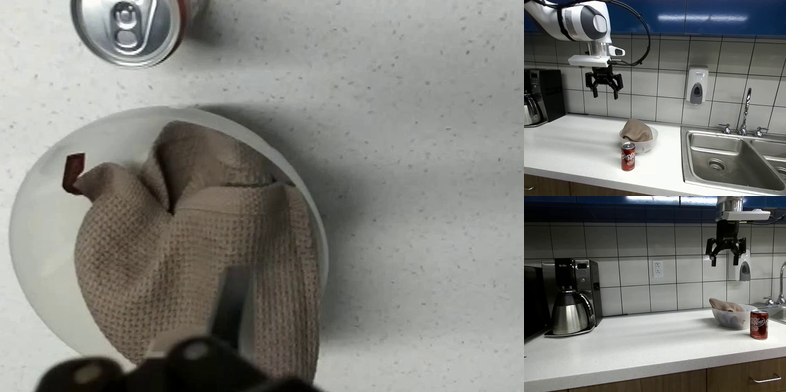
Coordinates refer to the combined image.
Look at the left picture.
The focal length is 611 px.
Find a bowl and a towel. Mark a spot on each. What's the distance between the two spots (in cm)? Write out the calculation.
Bowl: pixel (45, 229), depth ≈ 40.5 cm
Towel: pixel (197, 242), depth ≈ 38.1 cm
Gap across the image ≈ 10.5 cm
Depth gap = 40.5 − 38.1 = 2.4 cm
Total distance = √(gap across the image² + depth gap²) = √(10.5² + 2.4²) = 10.8 cm
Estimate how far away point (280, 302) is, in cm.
38.1
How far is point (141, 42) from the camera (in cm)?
30.6
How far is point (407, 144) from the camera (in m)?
0.44
